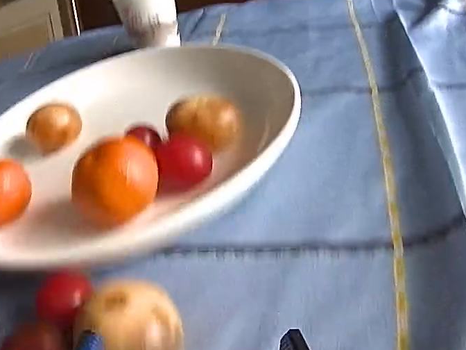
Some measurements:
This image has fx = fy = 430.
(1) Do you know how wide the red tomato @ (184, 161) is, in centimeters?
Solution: 3.0 cm.
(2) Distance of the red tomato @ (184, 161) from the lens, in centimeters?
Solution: 22.5 cm.
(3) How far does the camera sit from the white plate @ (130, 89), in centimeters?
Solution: 35.8 cm.
